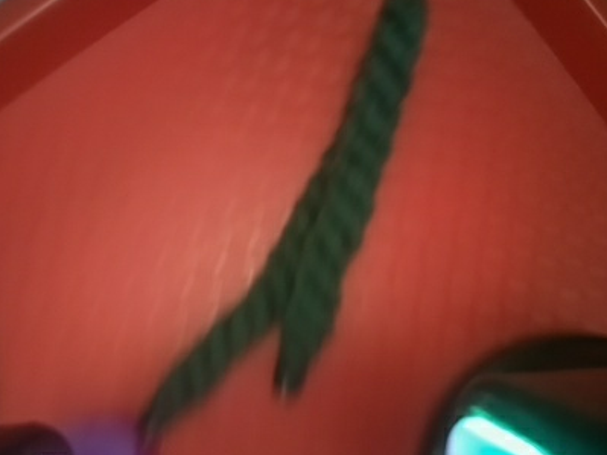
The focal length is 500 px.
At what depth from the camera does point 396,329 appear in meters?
0.15

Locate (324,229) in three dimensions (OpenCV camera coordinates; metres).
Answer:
(0.006, 0.000, 0.146)

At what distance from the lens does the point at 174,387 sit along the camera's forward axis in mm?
136

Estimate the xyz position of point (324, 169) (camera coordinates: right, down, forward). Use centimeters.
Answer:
(0.6, -1.7, 15.2)

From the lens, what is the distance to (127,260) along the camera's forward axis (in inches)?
5.66

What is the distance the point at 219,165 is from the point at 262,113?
0.02 m

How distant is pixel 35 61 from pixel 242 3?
0.07 meters

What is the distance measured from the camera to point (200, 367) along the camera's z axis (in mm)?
138

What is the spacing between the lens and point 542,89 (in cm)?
16.4

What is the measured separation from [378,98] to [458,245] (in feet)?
0.17

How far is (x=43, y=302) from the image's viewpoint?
140 millimetres

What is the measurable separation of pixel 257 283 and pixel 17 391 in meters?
0.08

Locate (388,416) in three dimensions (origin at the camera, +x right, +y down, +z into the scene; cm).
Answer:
(2.5, 5.5, 14.3)

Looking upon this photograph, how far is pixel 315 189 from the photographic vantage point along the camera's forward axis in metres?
0.15

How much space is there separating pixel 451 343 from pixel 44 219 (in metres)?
0.13

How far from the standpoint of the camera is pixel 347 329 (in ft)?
0.48

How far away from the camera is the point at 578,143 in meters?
0.16

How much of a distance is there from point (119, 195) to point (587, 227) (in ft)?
0.47
